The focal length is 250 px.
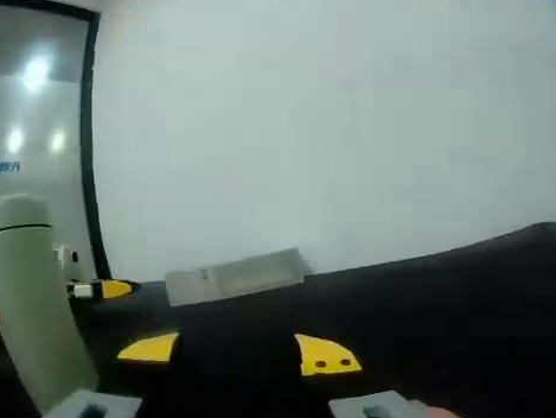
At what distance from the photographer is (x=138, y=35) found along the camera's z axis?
0.694 meters

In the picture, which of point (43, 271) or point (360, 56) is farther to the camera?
point (360, 56)

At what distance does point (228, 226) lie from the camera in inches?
22.47

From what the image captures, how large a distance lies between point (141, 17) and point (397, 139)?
104.0cm

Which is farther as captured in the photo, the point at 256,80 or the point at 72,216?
the point at 72,216

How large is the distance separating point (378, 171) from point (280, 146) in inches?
8.06

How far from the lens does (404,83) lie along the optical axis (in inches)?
15.61

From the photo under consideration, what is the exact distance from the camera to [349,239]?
46.2 centimetres

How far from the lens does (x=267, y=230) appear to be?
0.532 metres

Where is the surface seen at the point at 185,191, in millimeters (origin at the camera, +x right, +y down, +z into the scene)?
(-239, -47, 619)

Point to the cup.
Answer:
(29, 299)

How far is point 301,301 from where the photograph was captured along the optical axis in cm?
32.8

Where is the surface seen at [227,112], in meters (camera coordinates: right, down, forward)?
(-0.115, -0.231, 0.554)

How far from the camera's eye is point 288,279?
0.431 meters

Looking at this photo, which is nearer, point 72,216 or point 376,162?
point 376,162

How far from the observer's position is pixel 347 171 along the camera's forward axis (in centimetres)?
45.8

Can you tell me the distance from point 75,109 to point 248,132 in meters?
0.931

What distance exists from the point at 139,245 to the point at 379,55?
856 mm

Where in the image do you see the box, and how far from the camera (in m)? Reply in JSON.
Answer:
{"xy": [236, 274], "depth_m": 0.417}
